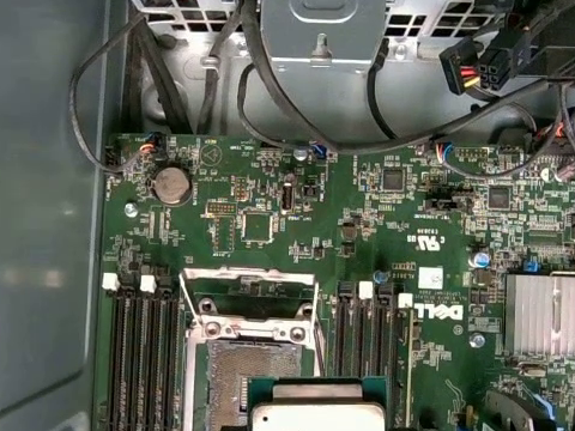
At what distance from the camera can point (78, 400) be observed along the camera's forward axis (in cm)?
24.7

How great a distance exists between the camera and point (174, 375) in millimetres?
257

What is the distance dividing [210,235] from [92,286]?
0.071 meters

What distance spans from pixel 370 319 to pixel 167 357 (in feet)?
0.374

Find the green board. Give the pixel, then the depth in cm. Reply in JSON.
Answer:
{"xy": [209, 178], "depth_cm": 26.8}

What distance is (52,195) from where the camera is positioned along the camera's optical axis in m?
0.219

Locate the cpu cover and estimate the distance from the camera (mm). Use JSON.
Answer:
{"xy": [252, 291], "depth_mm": 261}

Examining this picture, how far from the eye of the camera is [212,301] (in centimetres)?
26.1

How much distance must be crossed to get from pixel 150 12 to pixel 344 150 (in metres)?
0.129

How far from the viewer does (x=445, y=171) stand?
0.869 ft

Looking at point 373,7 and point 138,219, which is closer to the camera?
point 373,7

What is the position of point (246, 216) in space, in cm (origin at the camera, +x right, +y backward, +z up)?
(-2.3, -26.6, -0.1)

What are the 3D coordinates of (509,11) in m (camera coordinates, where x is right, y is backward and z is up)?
(0.086, -0.188, 0.079)

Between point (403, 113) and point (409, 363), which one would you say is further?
point (403, 113)

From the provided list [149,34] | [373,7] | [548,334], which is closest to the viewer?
[373,7]

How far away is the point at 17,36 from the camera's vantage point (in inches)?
7.42

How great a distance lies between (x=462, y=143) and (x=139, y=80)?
0.194 metres

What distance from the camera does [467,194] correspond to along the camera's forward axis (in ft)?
0.859

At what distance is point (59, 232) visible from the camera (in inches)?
8.89
